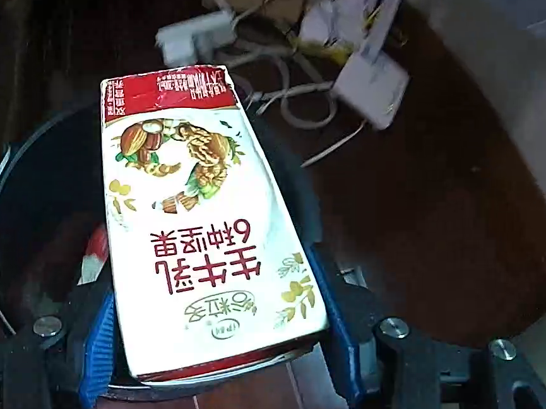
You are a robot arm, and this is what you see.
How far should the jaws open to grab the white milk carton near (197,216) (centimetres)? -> 5.0
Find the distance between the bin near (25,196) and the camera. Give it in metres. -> 0.293
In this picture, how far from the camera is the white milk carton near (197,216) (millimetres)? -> 105
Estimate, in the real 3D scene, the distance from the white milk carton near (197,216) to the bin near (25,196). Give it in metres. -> 0.243
